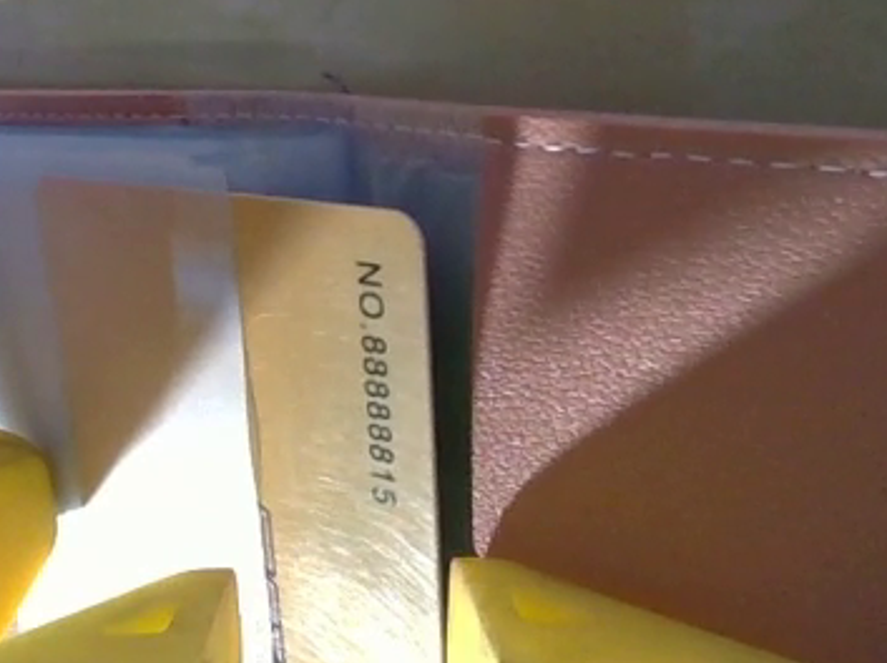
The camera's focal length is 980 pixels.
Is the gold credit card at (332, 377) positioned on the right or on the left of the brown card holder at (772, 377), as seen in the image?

left

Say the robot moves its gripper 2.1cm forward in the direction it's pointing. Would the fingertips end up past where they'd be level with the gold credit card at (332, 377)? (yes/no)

yes

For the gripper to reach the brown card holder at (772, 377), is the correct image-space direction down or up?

up

